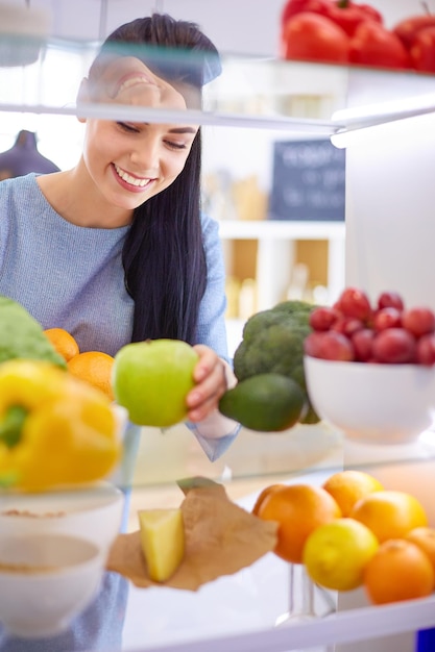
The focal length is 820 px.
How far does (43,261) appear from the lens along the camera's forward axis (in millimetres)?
1273

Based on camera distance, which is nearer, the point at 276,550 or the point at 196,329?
the point at 276,550

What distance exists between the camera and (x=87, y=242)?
1.29m

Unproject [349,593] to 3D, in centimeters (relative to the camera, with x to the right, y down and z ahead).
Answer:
(13, 25, 78)

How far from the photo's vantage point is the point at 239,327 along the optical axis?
4098 millimetres

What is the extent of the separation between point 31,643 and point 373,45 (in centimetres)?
65

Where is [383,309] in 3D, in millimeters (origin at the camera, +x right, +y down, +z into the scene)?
(156, -15, 773)

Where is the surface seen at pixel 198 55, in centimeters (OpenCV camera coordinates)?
(-2, -24, 73)

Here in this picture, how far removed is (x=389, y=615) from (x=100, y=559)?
260 mm

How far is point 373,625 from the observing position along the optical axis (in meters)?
0.72

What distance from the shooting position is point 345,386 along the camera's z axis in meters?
0.74

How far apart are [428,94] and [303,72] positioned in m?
0.16

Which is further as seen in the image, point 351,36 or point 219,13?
point 219,13

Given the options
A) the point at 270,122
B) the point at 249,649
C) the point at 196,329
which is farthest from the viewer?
the point at 196,329

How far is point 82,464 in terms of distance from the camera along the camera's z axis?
616 mm

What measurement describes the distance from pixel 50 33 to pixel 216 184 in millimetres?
3632

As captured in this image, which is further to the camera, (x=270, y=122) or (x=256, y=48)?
(x=256, y=48)

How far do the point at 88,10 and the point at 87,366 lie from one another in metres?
2.69

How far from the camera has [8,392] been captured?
1.99 feet

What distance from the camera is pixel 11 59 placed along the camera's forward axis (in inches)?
26.7

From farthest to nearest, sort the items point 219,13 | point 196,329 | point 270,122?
point 219,13, point 196,329, point 270,122

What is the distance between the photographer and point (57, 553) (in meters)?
0.71

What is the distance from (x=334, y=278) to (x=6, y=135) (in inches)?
74.2
